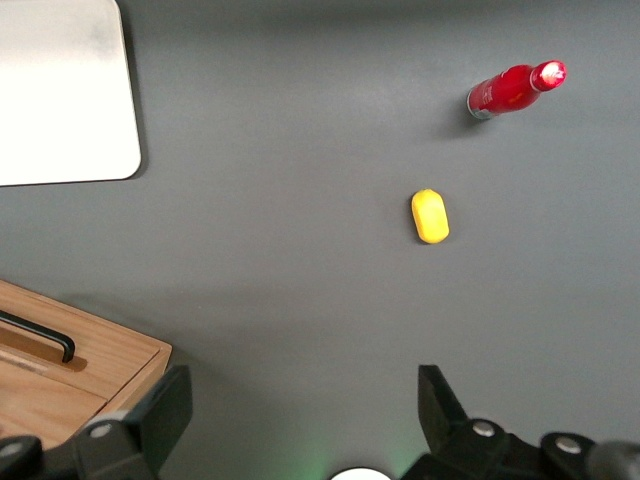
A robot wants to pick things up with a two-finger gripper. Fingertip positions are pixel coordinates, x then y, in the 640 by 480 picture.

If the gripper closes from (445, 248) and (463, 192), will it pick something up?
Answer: No

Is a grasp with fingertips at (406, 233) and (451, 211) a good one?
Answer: Yes

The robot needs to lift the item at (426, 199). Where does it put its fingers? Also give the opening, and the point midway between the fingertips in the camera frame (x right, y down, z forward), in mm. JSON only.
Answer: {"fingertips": [[406, 221], [447, 209]], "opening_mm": 64, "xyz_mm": [157, -38, 590]}

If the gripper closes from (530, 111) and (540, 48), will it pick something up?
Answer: Yes

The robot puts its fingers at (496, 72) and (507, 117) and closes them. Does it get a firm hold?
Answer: No

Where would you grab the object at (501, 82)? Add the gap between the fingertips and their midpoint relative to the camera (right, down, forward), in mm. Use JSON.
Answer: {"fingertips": [[525, 60], [539, 104]], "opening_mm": 50, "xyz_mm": [227, -172, 417]}

